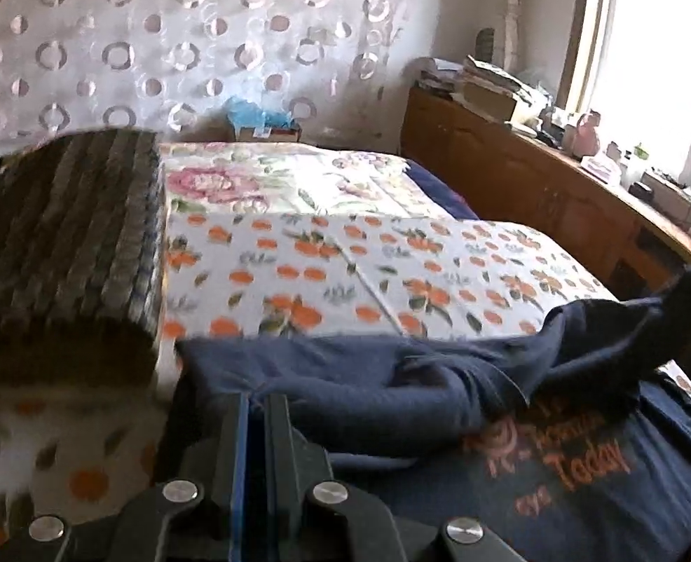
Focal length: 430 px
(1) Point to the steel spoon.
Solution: Not found
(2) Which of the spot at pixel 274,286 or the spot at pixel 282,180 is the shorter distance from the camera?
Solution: spot at pixel 274,286
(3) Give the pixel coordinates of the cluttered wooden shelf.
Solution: 548,176
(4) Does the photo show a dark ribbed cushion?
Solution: Yep
